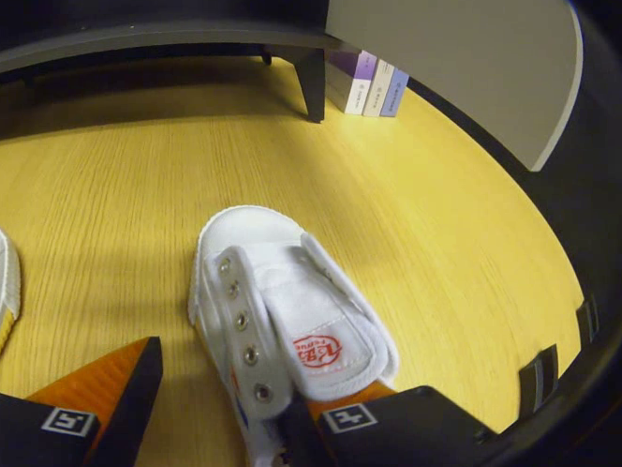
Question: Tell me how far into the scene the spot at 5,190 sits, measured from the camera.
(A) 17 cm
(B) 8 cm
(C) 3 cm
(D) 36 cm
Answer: A

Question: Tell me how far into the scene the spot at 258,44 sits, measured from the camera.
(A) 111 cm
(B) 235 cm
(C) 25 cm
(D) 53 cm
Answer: C

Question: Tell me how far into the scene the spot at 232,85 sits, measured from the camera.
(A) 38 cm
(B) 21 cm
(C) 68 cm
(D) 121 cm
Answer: A

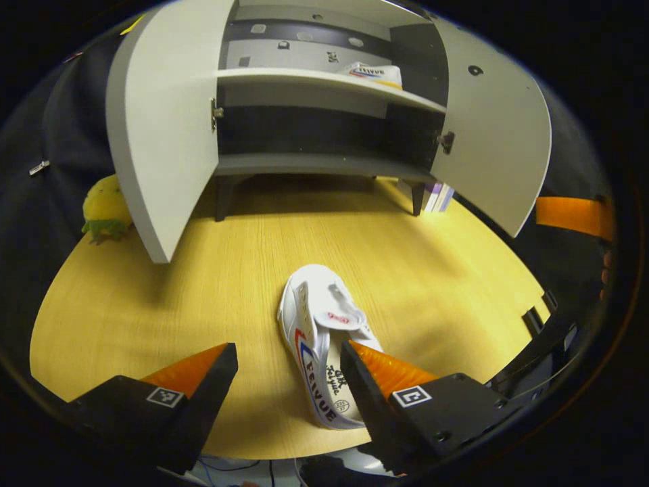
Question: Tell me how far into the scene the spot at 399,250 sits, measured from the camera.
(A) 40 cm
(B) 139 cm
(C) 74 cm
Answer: A

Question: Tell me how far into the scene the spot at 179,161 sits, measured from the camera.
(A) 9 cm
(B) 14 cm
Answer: B

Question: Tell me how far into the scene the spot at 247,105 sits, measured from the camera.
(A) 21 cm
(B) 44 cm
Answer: B

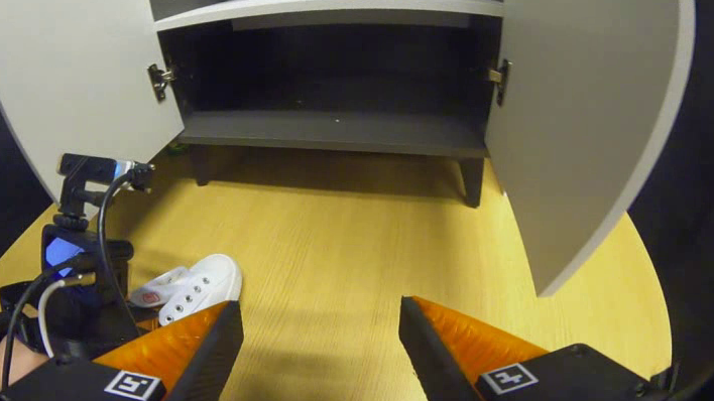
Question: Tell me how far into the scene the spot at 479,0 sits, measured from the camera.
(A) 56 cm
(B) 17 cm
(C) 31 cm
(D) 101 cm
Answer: C

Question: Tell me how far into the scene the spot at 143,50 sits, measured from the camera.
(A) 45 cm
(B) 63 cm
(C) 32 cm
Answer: C

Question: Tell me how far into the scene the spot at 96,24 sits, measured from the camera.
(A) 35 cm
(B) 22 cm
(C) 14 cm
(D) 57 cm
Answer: B

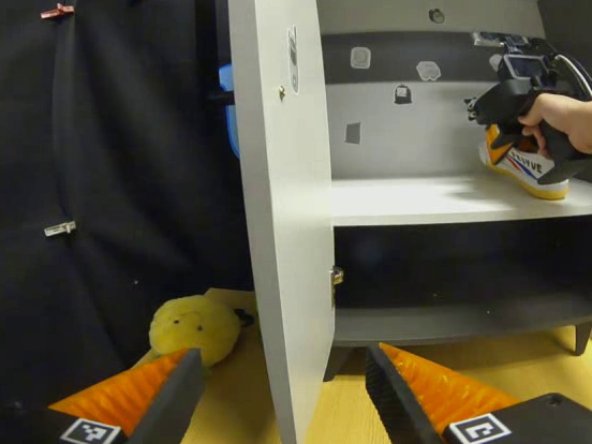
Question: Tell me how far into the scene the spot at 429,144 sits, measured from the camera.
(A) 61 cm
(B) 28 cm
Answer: A

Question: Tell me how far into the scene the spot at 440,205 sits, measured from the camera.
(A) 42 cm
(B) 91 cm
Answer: A

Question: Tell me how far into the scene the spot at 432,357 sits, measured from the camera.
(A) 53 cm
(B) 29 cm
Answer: A

